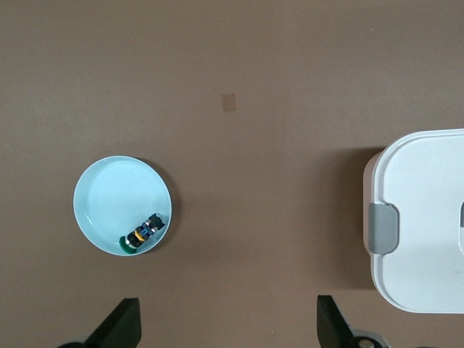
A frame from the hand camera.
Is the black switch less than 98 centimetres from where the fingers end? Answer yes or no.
Yes
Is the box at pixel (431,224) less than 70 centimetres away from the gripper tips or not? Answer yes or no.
Yes
